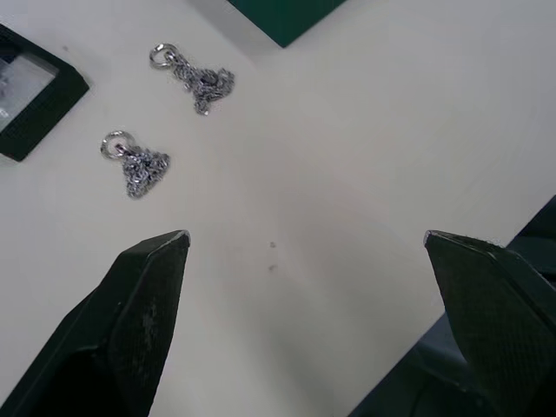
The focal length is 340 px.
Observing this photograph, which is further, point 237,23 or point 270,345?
point 237,23

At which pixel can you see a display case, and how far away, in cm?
(30, 94), 23.5 cm

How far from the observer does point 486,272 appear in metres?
0.074

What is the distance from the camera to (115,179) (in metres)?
0.227

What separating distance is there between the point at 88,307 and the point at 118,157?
0.194m

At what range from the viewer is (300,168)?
8.79 inches

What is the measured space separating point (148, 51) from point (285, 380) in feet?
0.780

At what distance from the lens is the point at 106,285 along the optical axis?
66 mm

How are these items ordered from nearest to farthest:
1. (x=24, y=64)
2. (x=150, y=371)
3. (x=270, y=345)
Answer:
(x=150, y=371)
(x=270, y=345)
(x=24, y=64)

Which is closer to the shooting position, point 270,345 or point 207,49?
point 270,345

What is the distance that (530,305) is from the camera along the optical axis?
0.200ft

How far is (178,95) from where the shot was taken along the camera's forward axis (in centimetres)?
24.2

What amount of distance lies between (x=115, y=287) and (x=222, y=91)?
0.646 feet

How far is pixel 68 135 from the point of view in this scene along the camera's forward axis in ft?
0.787

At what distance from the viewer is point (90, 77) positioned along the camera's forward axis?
0.824ft

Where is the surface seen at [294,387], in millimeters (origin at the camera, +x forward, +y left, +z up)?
(184, -9, -97)

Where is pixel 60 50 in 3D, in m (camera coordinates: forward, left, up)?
(0.254, 0.164, 0.119)

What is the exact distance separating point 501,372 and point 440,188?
0.166 m
